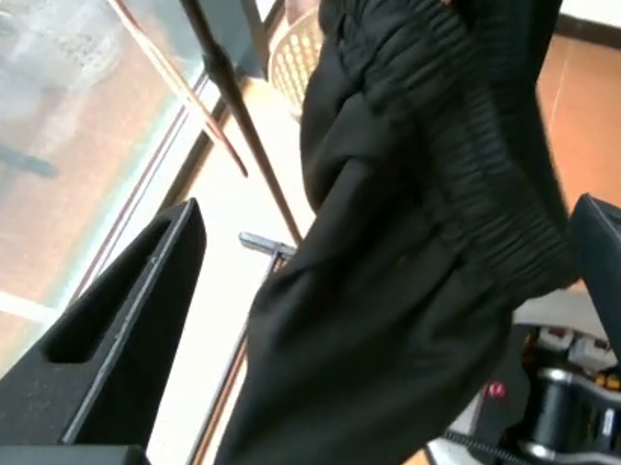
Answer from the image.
- Say whether the point at (585, 124) is located less than 310 cm from the camera that shot this. True or false?
- true
- How do the point at (37, 240) and the point at (215, 207) compare, which is closer to the camera?
- the point at (37, 240)
- Quick one: depth of the point at (570, 453)?
- approximately 79.1 cm
- Is it the point at (162, 172) or the point at (15, 274) that's closer to the camera?
- the point at (15, 274)
- What is the depth value of the point at (68, 145)?
- approximately 113.2 cm
- Distance, the point at (585, 124) to the point at (570, 453)?
- approximately 95.2 cm
